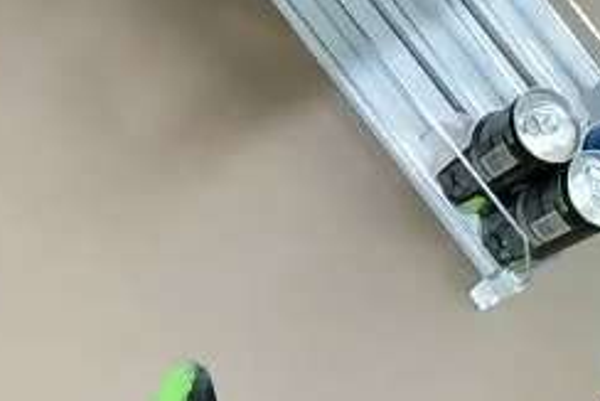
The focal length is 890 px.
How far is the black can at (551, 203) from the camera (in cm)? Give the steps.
Actual span ~ 4.7 cm
Opposite edges: (538, 182), (576, 242)
Apparent span = sqrt((576 - 538)**2 + (242 - 182)**2) = 71 px
Distance = focal length * actual span / apparent span = 890 * 4.7 / 71 = 58.9 cm
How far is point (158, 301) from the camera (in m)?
0.542
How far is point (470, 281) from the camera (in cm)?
64.1
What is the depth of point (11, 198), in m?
0.526
